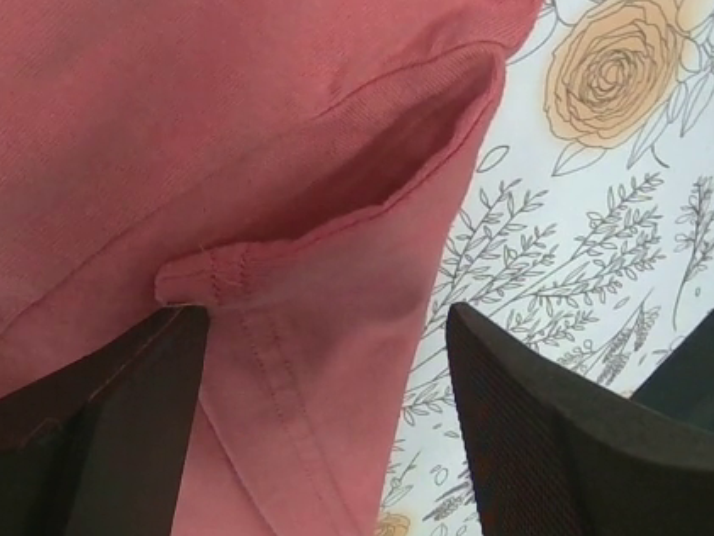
**What is the depth value of point <377, 83> (centimeters)? Digits only.**
13.6

**Judge whether point <246, 528> lies more than 10cm away from the camera. Write 1 for yes and 0 for no.**
1

**Tell me the distance from the camera to point <548, 292>. Give it in centimeters. Digits only.**
19.9

**which is deeper point <170, 319> or point <623, 201>**
point <623, 201>

**Distance between point <377, 83> and point <623, 201> please
Give it in centimeters. Digits only.**
8.9

**How far off is point <358, 178> from whoever took this picture (centimeters)? Digits only.**
14.5

**what depth is point <204, 275> at
Give it in centimeters. Digits only.**
14.0

